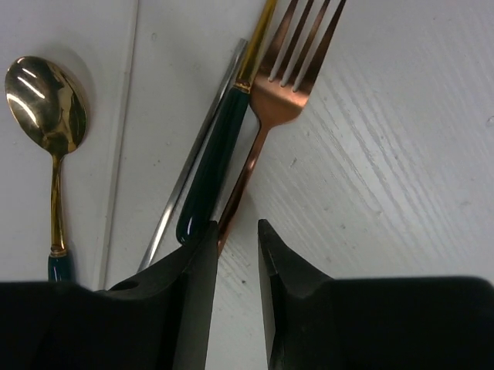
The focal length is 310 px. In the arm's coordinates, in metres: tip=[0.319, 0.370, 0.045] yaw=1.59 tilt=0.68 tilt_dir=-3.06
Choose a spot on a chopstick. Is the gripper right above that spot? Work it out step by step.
Chopstick: pixel (178, 185)
Going straight down, the gripper lands at: (240, 218)
Gap right in the picture: about -0.033 m
Gap up in the picture: about 0.019 m
Picture right, in the arm's axes = (cos(yaw), sin(yaw)) = (cos(1.59), sin(1.59)) = (-0.019, 1.000)
Picture up, in the arm's axes = (-sin(yaw), cos(yaw)) = (-1.000, -0.019)
Move = gap right * picture right + gap up * picture up = -0.033 * (-0.019, 1.000) + 0.019 * (-1.000, -0.019) = (-0.018, -0.033) m
New position = tip + move = (0.319, 0.370) + (-0.018, -0.033) = (0.301, 0.337) m
Length of the move = sqrt((-0.018)^2 + (-0.033)^2) = 0.038 m
Lined up (within 0.02 m)? 0.038 >= 0.02, so no
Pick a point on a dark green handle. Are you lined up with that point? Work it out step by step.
Dark green handle: pixel (214, 169)
Going straight down, the gripper lands at: (240, 218)
Gap right in the picture: about -0.012 m
Gap up in the picture: about 0.027 m
Picture right, in the arm's axes = (cos(yaw), sin(yaw)) = (cos(1.59), sin(1.59)) = (-0.019, 1.000)
Picture up, in the arm's axes = (-sin(yaw), cos(yaw)) = (-1.000, -0.019)
Move = gap right * picture right + gap up * picture up = -0.012 * (-0.019, 1.000) + 0.027 * (-1.000, -0.019) = (-0.027, -0.013) m
New position = tip + move = (0.319, 0.370) + (-0.027, -0.013) = (0.292, 0.357) m
Length of the move = sqrt((-0.027)^2 + (-0.013)^2) = 0.030 m
Lined up (within 0.02 m)? 0.030 >= 0.02, so no
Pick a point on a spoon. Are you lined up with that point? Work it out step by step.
Spoon: pixel (46, 100)
Going straight down, the gripper lands at: (240, 218)
Gap right in the picture: about -0.091 m
Gap up in the picture: about 0.063 m
Picture right, in the arm's axes = (cos(yaw), sin(yaw)) = (cos(1.59), sin(1.59)) = (-0.019, 1.000)
Picture up, in the arm's axes = (-sin(yaw), cos(yaw)) = (-1.000, -0.019)
Move = gap right * picture right + gap up * picture up = -0.091 * (-0.019, 1.000) + 0.063 * (-1.000, -0.019) = (-0.061, -0.092) m
New position = tip + move = (0.319, 0.370) + (-0.061, -0.092) = (0.258, 0.278) m
Length of the move = sqrt((-0.061)^2 + (-0.092)^2) = 0.110 m
Lined up (within 0.02 m)? 0.110 >= 0.02, so no
